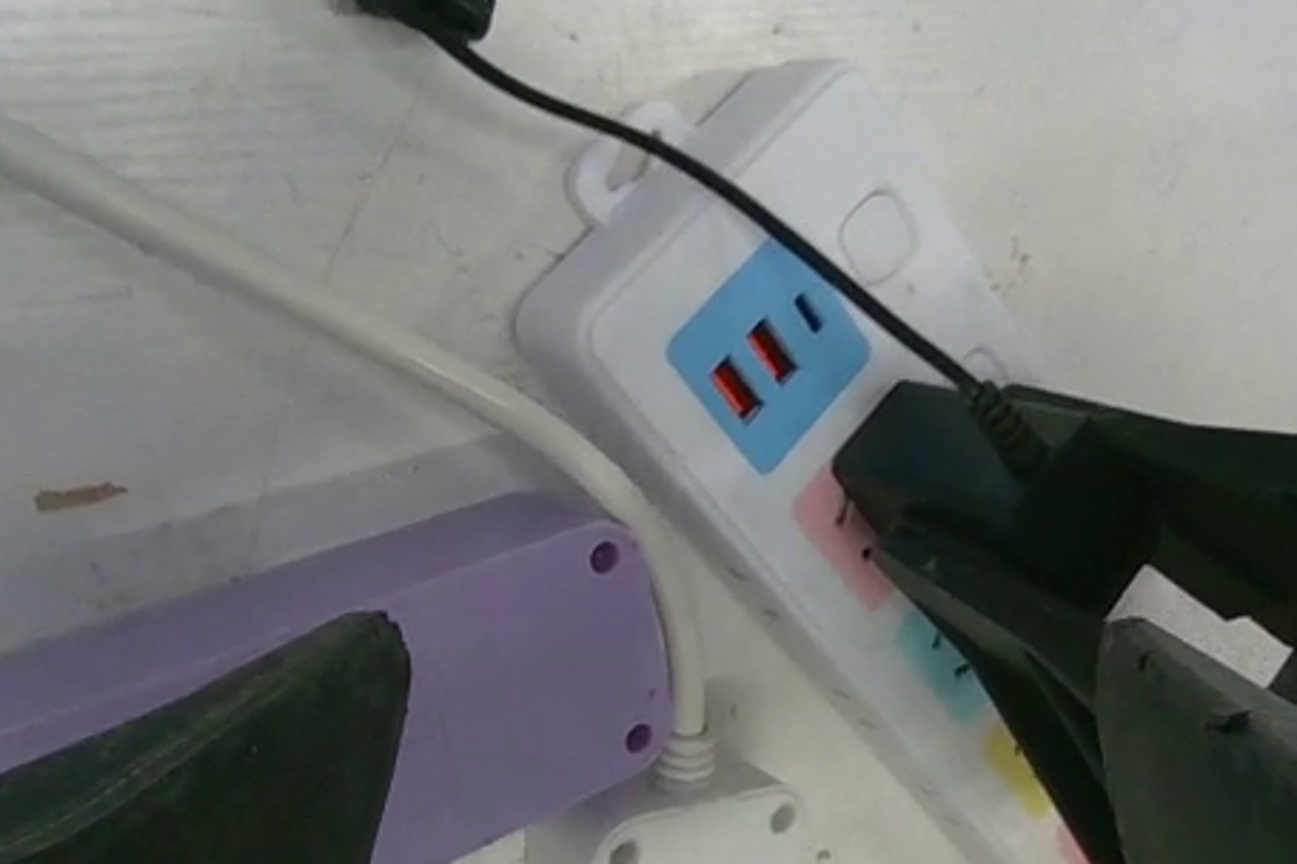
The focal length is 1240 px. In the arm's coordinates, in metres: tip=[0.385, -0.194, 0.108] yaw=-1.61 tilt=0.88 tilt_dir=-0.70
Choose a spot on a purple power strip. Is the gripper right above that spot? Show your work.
Purple power strip: pixel (514, 583)
Going straight down, the gripper lands at: (473, 499)
Offset right in the picture ~ -0.002 m
Offset up in the picture ~ -0.011 m
Picture right, in the arm's axes = (cos(yaw), sin(yaw)) = (cos(-1.61), sin(-1.61)) = (-0.039, -0.999)
Picture up, in the arm's axes = (-sin(yaw), cos(yaw)) = (0.999, -0.039)
Move = offset right * picture right + offset up * picture up = -0.002 * (-0.039, -0.999) + (-0.011) * (0.999, -0.039) = (-0.011, 0.002) m
Goal = tip + move = (0.385, -0.194) + (-0.011, 0.002) = (0.374, -0.192) m
Distance to move = sqrt((-0.011)**2 + 0.002**2) = 0.011 m
Lined up (within 0.02 m)? 0.011 < 0.02, so yes
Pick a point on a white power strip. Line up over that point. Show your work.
White power strip: pixel (708, 360)
Going straight down, the gripper lands at: (473, 499)
Offset right in the picture ~ 0.039 m
Offset up in the picture ~ 0.024 m
Picture right, in the arm's axes = (cos(yaw), sin(yaw)) = (cos(-1.61), sin(-1.61)) = (-0.039, -0.999)
Picture up, in the arm's axes = (-sin(yaw), cos(yaw)) = (0.999, -0.039)
Move = offset right * picture right + offset up * picture up = 0.039 * (-0.039, -0.999) + 0.024 * (0.999, -0.039) = (0.022, -0.040) m
Goal = tip + move = (0.385, -0.194) + (0.022, -0.040) = (0.407, -0.234) m
Distance to move = sqrt(0.022**2 + (-0.040)**2) = 0.046 m
Lined up before moving (within 0.02 m)? 0.046 >= 0.02, so no
